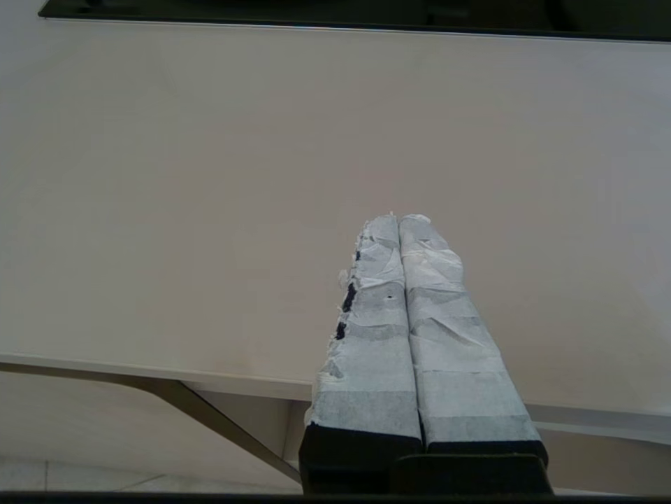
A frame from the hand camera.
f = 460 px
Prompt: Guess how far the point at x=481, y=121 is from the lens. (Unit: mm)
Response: 302 mm.

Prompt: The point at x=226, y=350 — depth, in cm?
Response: 23 cm.

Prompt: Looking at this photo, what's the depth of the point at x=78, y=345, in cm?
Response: 24 cm.

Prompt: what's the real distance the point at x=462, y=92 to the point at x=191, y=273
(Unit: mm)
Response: 219 mm.

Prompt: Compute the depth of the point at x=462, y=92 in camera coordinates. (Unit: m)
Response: 0.32 m.

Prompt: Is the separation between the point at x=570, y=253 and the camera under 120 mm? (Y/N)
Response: N.

